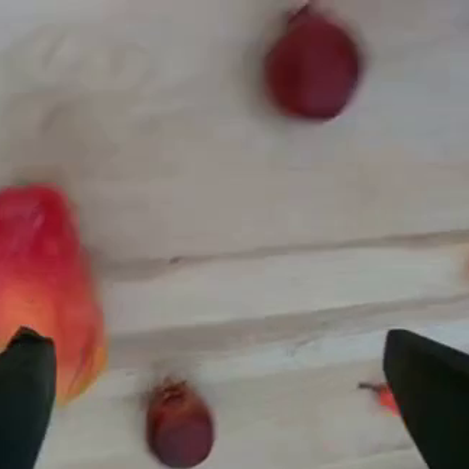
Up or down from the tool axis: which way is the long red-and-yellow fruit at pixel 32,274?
down
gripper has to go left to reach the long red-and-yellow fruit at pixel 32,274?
yes
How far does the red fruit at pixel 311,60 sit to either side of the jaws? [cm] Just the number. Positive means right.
5.1
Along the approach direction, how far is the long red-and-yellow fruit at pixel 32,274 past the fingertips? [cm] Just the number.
10.6
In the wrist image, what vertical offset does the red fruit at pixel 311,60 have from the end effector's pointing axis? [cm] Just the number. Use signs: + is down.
-7.1
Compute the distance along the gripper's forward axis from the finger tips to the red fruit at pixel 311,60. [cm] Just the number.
13.4
